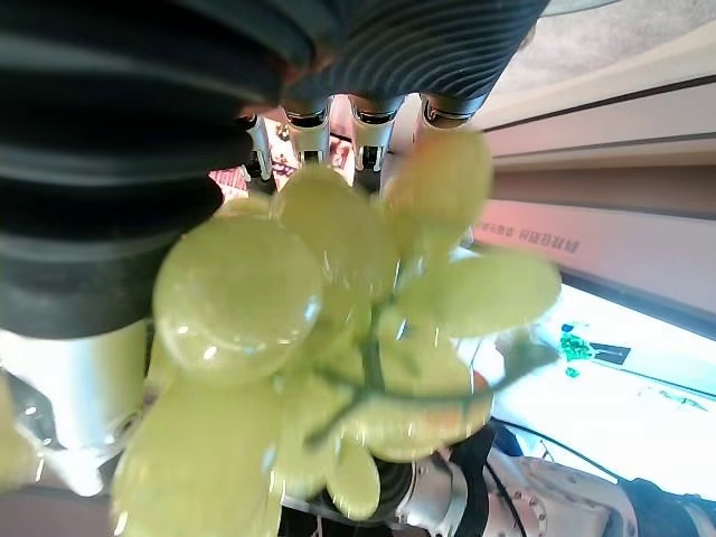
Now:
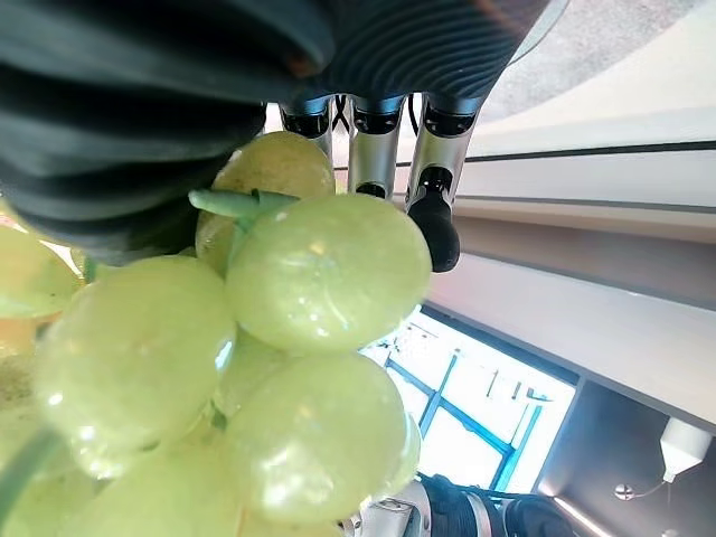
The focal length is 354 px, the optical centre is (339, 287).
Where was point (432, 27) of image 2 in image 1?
on the gripper
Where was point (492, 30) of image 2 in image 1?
on the gripper
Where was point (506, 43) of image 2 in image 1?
on the gripper
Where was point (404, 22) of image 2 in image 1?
on the gripper
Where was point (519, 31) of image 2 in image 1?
on the gripper
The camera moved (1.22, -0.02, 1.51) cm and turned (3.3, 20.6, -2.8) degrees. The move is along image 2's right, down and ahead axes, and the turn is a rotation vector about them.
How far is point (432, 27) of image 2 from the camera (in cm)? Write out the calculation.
Same point in image 1: it moves with the camera, so can't triangulate
Depth by eye ≈ 6.3 cm
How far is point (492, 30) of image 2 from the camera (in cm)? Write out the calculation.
Same point in image 1: it moves with the camera, so can't triangulate
Depth by eye ≈ 6.7 cm
